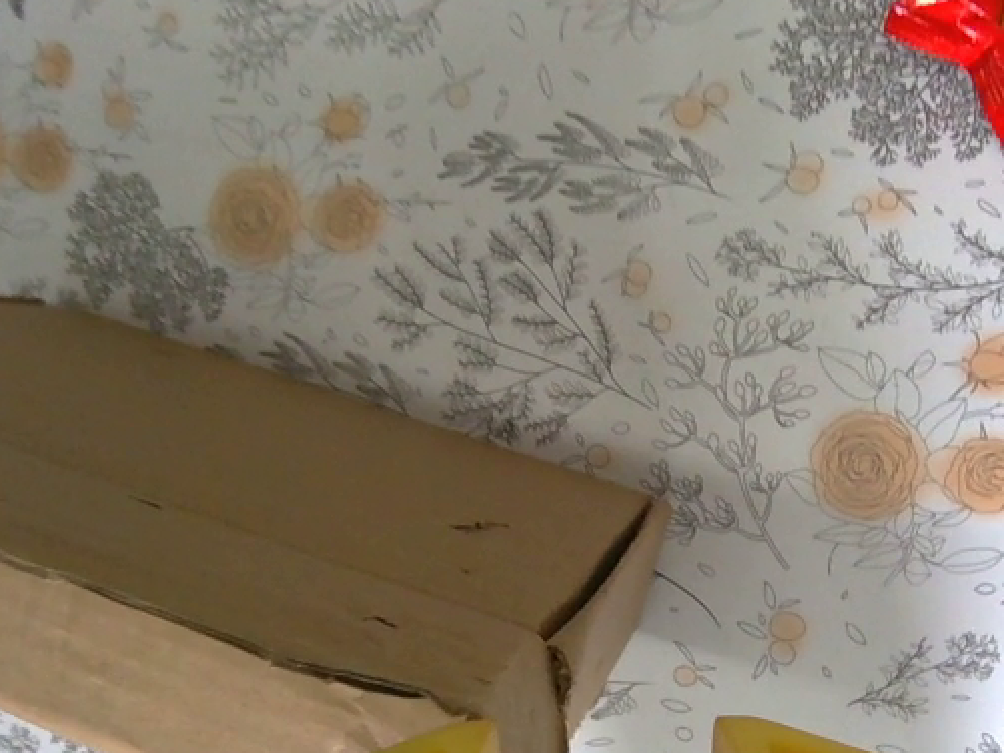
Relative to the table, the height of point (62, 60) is 0.0 inches.
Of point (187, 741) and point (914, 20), point (187, 741) is higher.
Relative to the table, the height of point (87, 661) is 6.8 inches.
